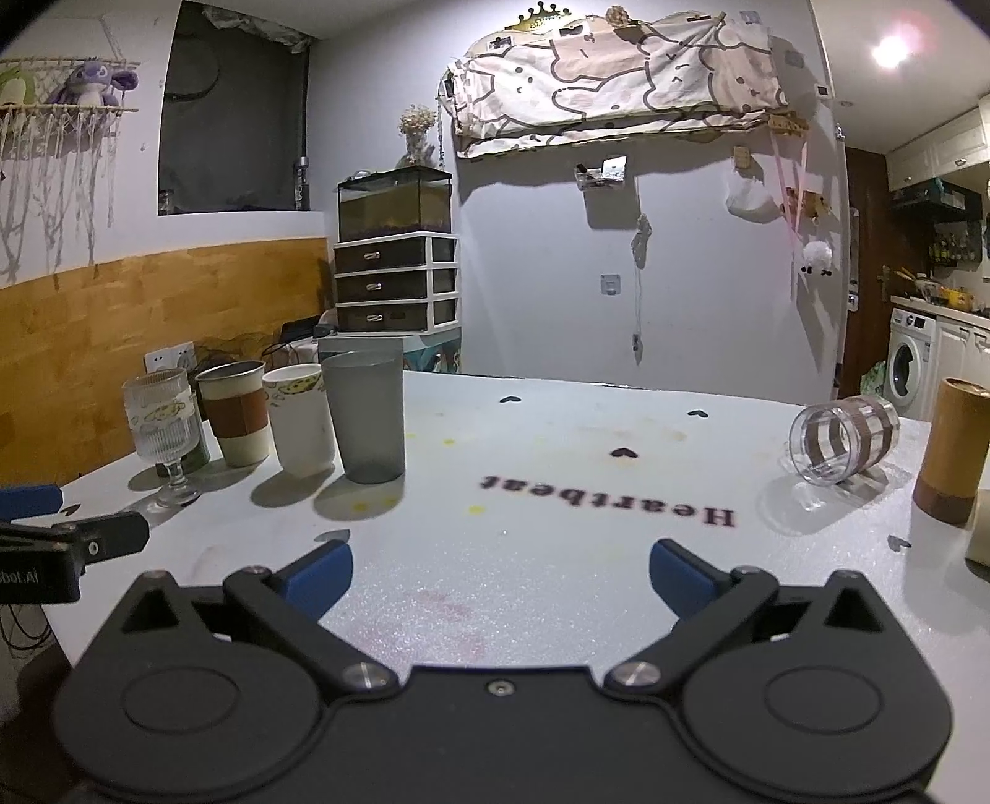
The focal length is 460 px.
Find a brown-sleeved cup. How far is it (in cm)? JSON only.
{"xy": [232, 392], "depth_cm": 40.6}
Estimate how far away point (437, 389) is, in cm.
68.5
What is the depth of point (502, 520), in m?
0.342
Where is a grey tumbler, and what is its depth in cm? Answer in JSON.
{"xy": [362, 383], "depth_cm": 36.7}
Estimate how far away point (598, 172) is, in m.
1.061
